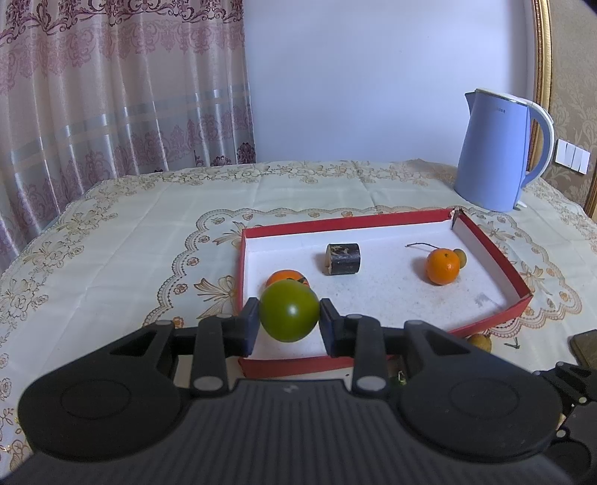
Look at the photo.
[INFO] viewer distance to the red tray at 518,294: 24 centimeters.
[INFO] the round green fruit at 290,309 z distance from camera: 13 centimeters.
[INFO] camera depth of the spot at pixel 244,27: 100 centimeters.
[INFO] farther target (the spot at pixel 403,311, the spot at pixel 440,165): The spot at pixel 440,165.
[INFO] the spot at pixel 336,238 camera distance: 36 centimeters.
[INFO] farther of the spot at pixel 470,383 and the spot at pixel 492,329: The spot at pixel 492,329.
